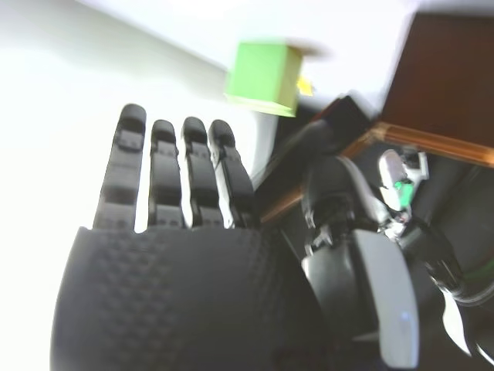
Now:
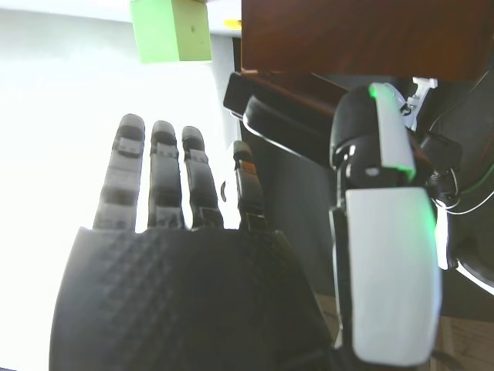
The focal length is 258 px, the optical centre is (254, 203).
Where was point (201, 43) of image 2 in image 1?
[292, 93]
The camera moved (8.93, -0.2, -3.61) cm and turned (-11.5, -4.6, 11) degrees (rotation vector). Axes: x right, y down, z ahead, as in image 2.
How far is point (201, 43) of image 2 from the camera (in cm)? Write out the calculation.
In image 1: (292, 93)
Lens distortion: small
Corrected for the turn = (292, 93) rotated by (11.5, 4.6, -11) degrees = (289, 15)
Shift in x = 289 − 201 = 88 px
Pixels from centre = 289 − 254 = 35 px
Depth = (focal length × move right − pixels from centre × move ahead) / shift = (258 × 8.93 − 35 × (-3.61)) / 88 = (2303.94 − (-126.35)) / 88 = 2430.29 / 88 = 27.6 cm
